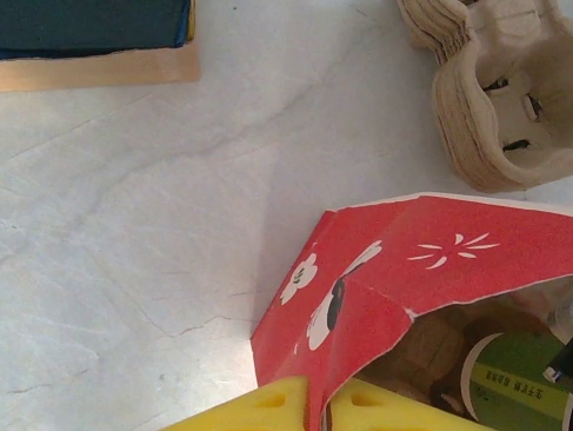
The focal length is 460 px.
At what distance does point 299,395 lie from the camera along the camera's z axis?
3.13 inches

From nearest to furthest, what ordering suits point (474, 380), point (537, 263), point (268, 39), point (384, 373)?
point (537, 263)
point (474, 380)
point (384, 373)
point (268, 39)

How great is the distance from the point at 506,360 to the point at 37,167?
322 mm

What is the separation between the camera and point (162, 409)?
31.6cm

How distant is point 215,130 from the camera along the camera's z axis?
1.121 feet

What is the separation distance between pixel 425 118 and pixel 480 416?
0.729ft

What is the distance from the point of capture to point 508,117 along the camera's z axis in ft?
1.067

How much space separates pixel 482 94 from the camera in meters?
0.281

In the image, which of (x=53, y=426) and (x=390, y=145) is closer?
(x=53, y=426)

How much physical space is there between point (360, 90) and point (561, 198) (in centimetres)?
19.4

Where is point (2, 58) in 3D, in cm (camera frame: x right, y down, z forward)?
(-16.7, -9.3, 28.3)

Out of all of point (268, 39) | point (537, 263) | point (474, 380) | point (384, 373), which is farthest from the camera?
point (268, 39)

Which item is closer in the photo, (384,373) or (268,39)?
(384,373)

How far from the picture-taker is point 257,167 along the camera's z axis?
0.343 metres

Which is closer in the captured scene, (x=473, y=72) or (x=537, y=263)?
(x=537, y=263)

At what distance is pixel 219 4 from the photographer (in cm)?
35.2

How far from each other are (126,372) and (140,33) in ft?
0.718

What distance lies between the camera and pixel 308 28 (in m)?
0.360

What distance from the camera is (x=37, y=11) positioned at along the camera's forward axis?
0.290 m

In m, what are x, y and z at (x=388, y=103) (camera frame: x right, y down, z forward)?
(0.081, -0.089, 0.363)

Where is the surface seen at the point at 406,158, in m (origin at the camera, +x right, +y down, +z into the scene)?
(0.095, -0.045, 0.360)

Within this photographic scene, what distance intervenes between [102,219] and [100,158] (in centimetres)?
4.3

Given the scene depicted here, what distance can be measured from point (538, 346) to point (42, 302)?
1.008 feet
